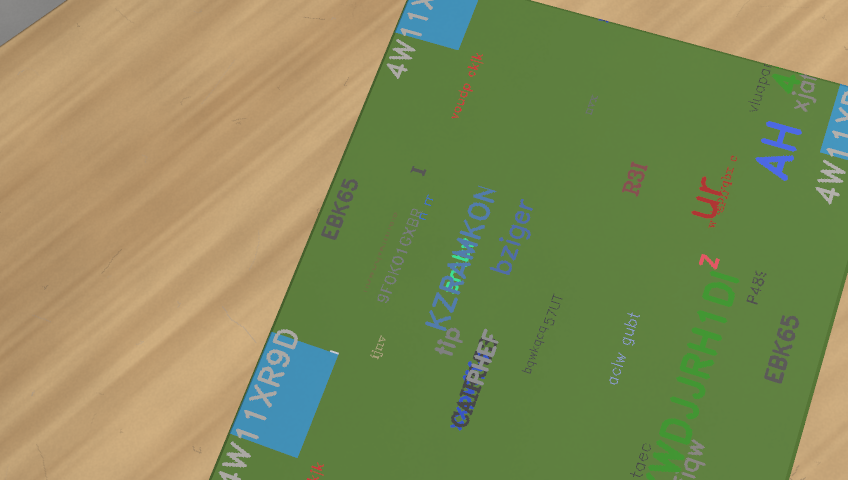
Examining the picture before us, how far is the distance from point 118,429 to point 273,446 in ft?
0.40

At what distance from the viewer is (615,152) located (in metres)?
0.27

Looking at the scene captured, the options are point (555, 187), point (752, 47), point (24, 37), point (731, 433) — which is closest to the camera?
point (731, 433)

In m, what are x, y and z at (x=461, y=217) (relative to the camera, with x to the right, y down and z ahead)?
(0.008, -0.005, 0.272)

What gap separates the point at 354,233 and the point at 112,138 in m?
0.15

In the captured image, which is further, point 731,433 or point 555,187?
point 555,187

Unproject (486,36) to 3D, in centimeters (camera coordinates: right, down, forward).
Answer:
(1.4, -4.6, 28.5)

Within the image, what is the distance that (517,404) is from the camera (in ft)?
0.84

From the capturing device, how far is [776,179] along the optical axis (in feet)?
0.88

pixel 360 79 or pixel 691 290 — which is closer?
pixel 691 290

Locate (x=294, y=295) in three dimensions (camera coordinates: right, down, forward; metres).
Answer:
(-0.027, 0.012, 0.270)

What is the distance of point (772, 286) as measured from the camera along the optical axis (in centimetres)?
26.0

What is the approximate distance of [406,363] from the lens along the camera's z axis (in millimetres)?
263

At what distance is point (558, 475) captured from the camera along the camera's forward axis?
0.25 m

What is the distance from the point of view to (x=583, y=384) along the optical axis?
0.845 ft

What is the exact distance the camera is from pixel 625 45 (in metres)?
0.28

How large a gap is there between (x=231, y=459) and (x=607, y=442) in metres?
0.08

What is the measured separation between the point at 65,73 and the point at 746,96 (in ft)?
0.75

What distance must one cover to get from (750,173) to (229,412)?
170 mm

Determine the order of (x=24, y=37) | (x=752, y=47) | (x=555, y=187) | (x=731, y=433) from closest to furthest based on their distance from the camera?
(x=731, y=433) → (x=555, y=187) → (x=752, y=47) → (x=24, y=37)

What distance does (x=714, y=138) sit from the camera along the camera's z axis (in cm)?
27.1

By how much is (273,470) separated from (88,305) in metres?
0.14
